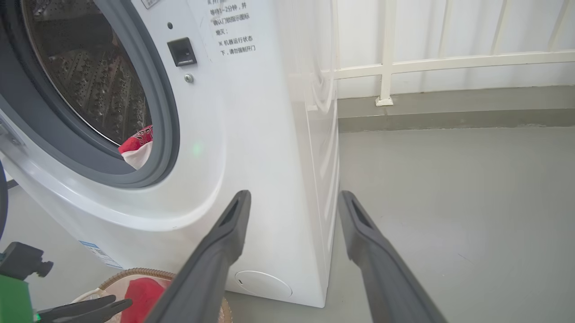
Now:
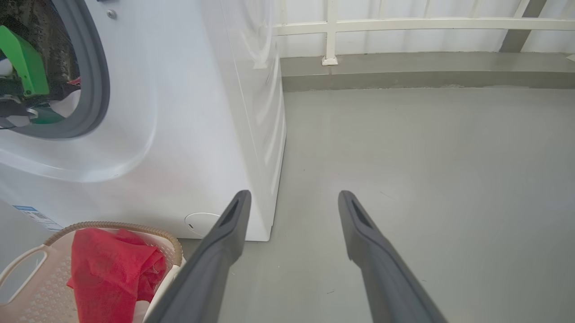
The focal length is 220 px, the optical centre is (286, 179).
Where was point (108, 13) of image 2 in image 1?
[186, 77]
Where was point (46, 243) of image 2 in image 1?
[101, 287]
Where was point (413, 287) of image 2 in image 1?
on the gripper
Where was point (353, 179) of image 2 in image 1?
[422, 234]
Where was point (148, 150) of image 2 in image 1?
[210, 206]
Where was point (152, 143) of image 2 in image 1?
[215, 199]
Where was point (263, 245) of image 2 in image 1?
[317, 311]
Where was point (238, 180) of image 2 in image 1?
[300, 242]
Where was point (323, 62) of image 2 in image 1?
[377, 102]
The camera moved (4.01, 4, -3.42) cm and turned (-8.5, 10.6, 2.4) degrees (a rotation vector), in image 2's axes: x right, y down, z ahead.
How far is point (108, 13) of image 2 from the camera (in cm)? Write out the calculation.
In image 1: (186, 77)
Lens distortion: too large to triangulate
Depth by eye ≈ 20.8 cm
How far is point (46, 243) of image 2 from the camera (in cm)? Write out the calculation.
In image 1: (101, 287)
Lens distortion: too large to triangulate
Depth by eye ≈ 39.2 cm
